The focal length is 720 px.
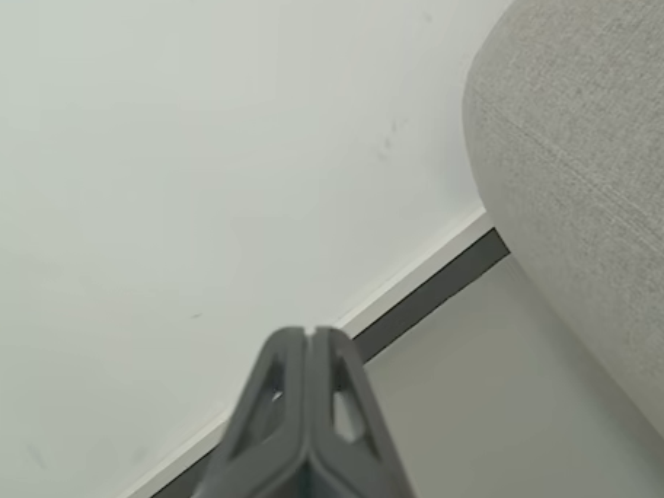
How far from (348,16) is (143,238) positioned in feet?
0.99

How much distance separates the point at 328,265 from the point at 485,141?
0.39m

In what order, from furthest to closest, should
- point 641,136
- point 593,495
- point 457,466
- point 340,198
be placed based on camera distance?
1. point 340,198
2. point 457,466
3. point 593,495
4. point 641,136

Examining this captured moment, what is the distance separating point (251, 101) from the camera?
27.72 inches

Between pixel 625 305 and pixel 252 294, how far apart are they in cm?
54.9

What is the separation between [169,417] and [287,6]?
49.8cm

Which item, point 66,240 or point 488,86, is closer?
point 488,86

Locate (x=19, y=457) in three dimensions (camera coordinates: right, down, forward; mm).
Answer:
(-387, 257, 855)

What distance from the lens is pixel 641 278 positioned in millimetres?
286

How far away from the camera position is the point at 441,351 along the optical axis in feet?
2.66

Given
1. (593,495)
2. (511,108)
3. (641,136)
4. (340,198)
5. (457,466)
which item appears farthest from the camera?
(340,198)

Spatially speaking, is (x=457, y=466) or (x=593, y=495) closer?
(x=593, y=495)

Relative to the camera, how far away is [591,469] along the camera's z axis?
0.59 meters

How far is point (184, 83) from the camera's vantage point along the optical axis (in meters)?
0.68

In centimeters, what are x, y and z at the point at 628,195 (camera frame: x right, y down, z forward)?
(12.1, -2.2, 29.7)

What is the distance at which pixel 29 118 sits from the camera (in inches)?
26.49

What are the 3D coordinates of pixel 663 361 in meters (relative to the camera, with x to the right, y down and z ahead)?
(0.131, 0.045, 0.281)

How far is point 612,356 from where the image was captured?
0.34m

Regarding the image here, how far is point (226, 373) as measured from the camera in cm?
85.4

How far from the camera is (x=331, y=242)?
2.609 feet

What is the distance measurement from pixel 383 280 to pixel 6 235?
0.41 meters

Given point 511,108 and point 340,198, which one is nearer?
point 511,108

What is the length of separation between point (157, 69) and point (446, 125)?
0.29m
